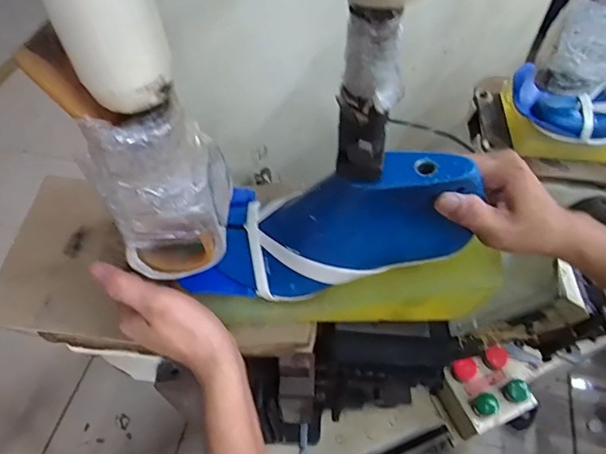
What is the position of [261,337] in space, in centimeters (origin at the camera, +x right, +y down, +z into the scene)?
(-4.1, 11.0, 45.0)

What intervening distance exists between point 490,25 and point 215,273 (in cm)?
60.4

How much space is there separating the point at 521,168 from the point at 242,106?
0.416 metres

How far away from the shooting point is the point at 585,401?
140.9cm

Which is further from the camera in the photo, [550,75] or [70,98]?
[550,75]

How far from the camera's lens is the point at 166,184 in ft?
1.064

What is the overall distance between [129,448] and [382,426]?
95.9 centimetres

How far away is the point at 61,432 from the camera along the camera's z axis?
142.2 centimetres

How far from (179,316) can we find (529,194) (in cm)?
29.9

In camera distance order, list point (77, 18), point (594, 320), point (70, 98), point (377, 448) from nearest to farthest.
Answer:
point (77, 18) → point (70, 98) → point (594, 320) → point (377, 448)

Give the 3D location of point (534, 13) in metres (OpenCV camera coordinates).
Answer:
(0.372, -0.342, 0.728)

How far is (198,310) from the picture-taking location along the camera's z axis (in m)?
0.380

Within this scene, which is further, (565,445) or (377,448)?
(565,445)

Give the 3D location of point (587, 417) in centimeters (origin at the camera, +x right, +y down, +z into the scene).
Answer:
(88.6, 59.5, 138.5)

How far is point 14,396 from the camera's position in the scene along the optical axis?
1483mm

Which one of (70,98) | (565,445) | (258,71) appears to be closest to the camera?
(70,98)

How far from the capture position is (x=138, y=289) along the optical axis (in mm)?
366

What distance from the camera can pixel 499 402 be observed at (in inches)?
28.76

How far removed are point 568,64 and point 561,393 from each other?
1.267 metres

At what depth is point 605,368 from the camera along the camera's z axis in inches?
60.02

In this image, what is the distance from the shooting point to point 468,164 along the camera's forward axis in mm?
341

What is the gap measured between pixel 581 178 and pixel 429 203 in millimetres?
332
